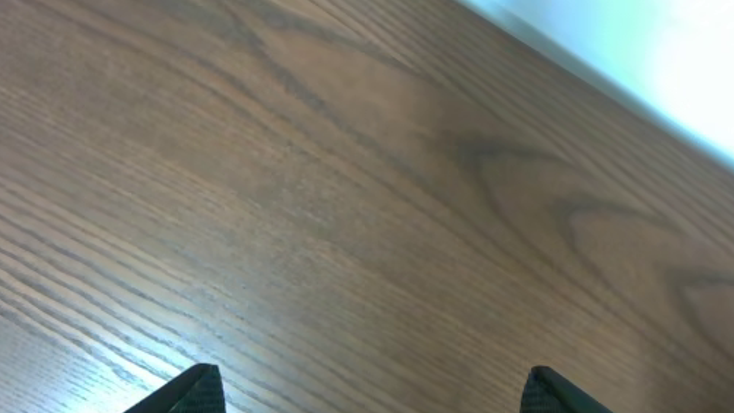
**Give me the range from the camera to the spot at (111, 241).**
32.0 cm.

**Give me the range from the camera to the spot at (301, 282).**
33.5 cm.

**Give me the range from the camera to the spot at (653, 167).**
38.1 cm.

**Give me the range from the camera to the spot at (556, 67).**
37.7 cm.

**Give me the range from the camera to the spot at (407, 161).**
35.3 cm.

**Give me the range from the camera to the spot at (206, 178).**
33.3 cm.

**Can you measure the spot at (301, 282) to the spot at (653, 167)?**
29.4 cm.

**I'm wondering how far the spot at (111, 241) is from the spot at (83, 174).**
4.9 cm.

